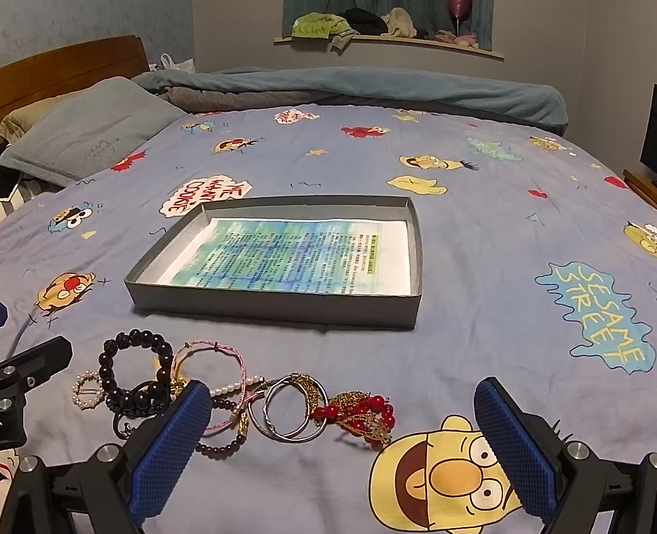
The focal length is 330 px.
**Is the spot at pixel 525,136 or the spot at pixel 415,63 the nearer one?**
the spot at pixel 525,136

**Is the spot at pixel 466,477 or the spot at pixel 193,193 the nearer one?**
the spot at pixel 466,477

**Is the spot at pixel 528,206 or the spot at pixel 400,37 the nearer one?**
the spot at pixel 528,206

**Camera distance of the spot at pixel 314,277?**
337 mm

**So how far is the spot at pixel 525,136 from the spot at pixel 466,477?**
1034 mm

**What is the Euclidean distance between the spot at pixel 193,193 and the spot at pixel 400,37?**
2122 mm

